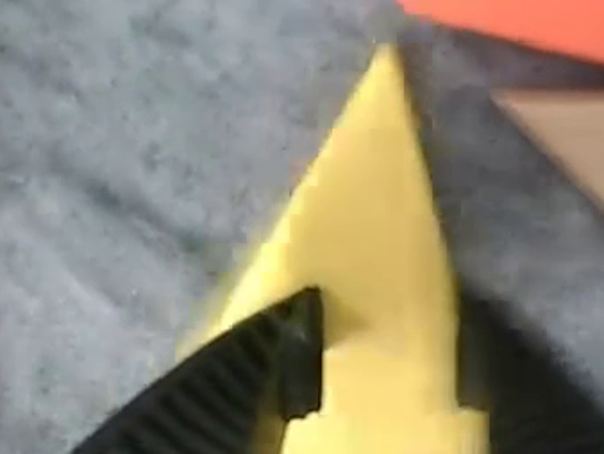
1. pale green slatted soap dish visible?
No.
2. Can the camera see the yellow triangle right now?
Yes.
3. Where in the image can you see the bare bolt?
Not in view.
